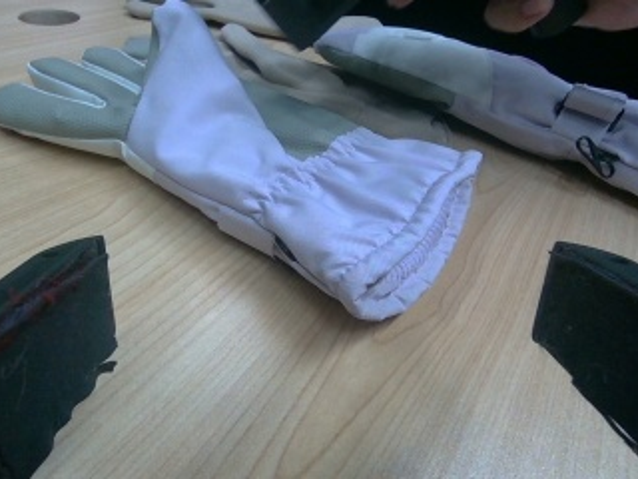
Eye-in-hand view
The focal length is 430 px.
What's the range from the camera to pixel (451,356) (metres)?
0.157

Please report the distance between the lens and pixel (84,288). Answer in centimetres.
7.0

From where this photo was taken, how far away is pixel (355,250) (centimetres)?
13.8

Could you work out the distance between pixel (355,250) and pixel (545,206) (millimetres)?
155

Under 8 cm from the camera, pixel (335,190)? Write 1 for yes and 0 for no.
0

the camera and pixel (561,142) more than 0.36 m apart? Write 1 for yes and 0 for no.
0

